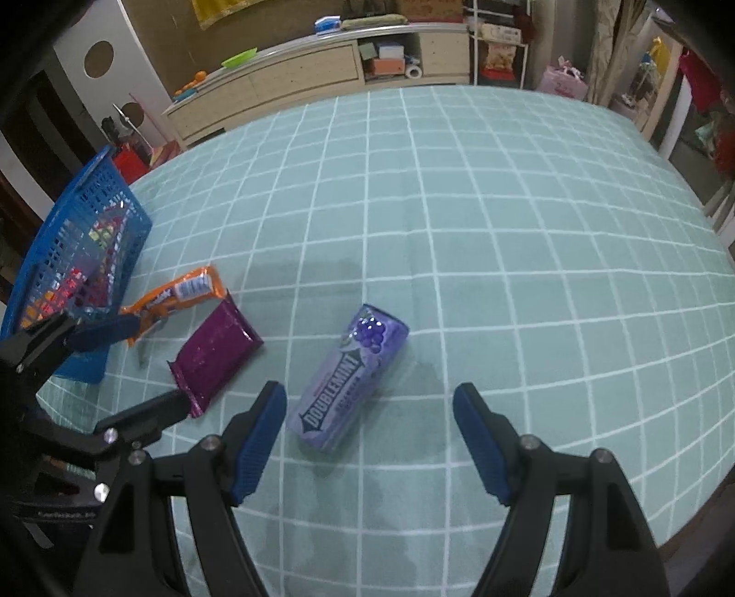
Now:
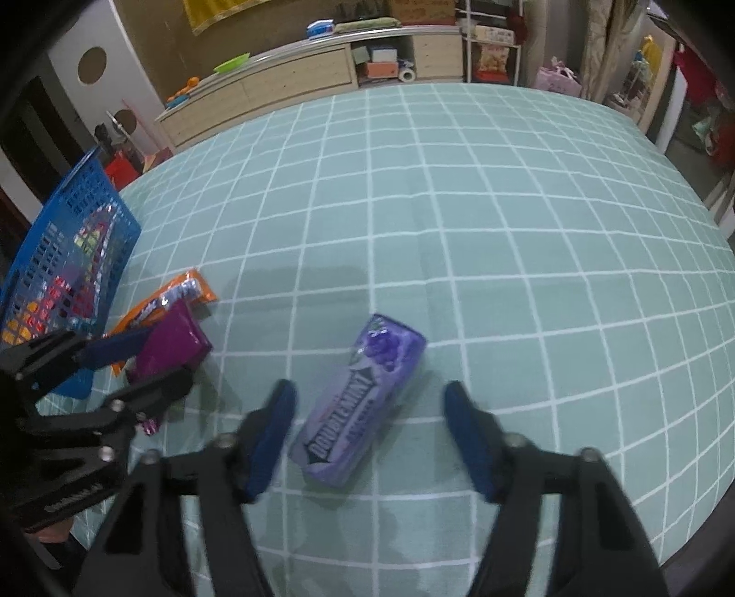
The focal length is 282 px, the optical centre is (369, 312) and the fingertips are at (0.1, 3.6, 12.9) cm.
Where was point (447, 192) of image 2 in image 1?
[437, 194]
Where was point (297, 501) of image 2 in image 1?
[292, 469]
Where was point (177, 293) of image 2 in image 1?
[190, 286]
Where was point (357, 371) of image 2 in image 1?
[346, 353]
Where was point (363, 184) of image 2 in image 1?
[360, 186]
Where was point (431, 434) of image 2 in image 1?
[412, 411]
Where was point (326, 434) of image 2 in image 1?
[319, 406]
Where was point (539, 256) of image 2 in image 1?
[520, 255]
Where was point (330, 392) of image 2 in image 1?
[323, 370]
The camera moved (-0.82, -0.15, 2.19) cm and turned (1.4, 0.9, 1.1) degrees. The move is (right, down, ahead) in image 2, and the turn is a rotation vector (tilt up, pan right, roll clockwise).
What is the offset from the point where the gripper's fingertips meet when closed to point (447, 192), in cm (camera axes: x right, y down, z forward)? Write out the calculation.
Same point in image 1: (437, 194)
Lens distortion: too large to triangulate
Estimated depth ≈ 19.8 cm
Right of the camera ≈ 6.0 cm
Down from the camera ≈ -9.3 cm
From the fingertips = (right, down, depth) − fingertips = (6.0, -9.3, 19.8) − (0.1, 3.6, 12.9) = (5.9, -12.9, 6.9) cm
If I closed now, would that point be between the fingertips? no
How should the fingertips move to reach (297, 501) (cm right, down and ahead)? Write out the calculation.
Same point in image 1: (292, 469)
Lens distortion: too large to triangulate
Estimated depth ≈ 12.0 cm
Right of the camera ≈ -3.8 cm
Down from the camera ≈ 9.9 cm
From the fingertips = (right, down, depth) − fingertips = (-3.8, 9.9, 12.0) − (0.1, 3.6, 12.9) = (-3.9, 6.3, -0.9) cm
If I closed now, would that point be between the fingertips? no
